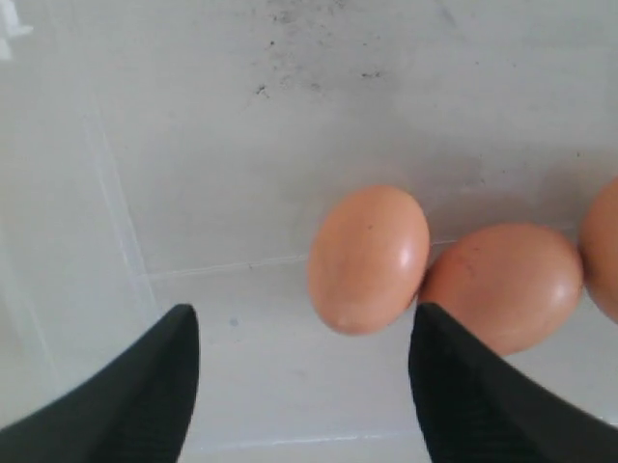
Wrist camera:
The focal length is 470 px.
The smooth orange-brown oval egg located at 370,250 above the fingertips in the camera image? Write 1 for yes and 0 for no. 1
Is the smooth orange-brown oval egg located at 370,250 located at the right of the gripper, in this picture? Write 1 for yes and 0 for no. 1
